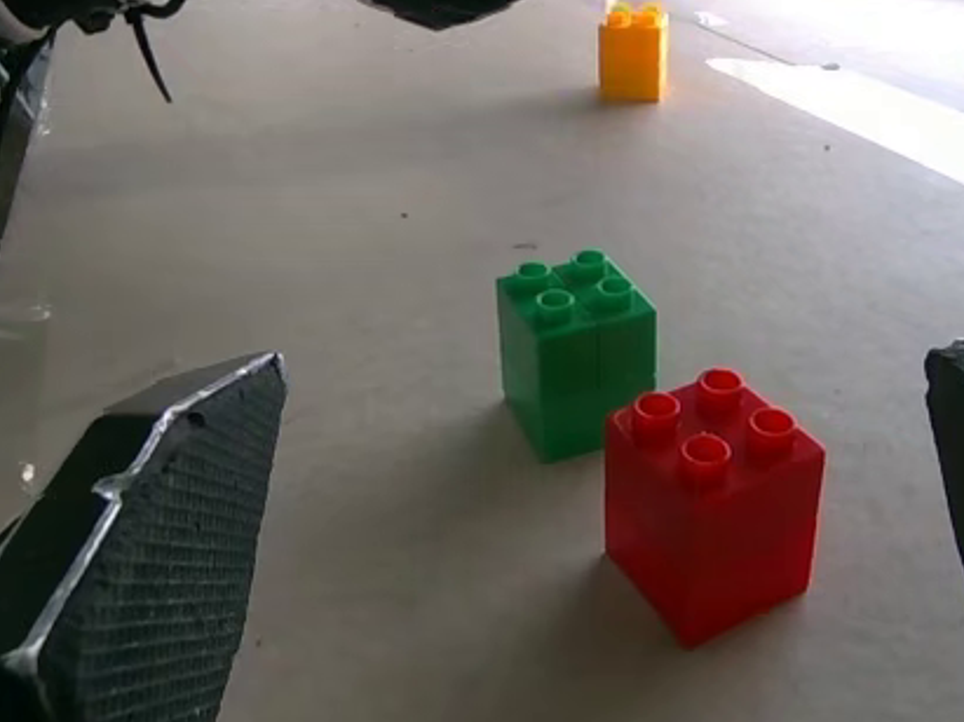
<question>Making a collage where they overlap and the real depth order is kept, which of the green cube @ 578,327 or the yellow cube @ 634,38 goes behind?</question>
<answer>the yellow cube</answer>
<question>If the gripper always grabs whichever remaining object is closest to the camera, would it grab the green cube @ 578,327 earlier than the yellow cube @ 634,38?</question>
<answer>yes</answer>
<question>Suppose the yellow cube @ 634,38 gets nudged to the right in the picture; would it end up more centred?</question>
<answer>no</answer>
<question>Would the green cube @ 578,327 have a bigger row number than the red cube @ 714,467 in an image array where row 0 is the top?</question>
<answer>no</answer>
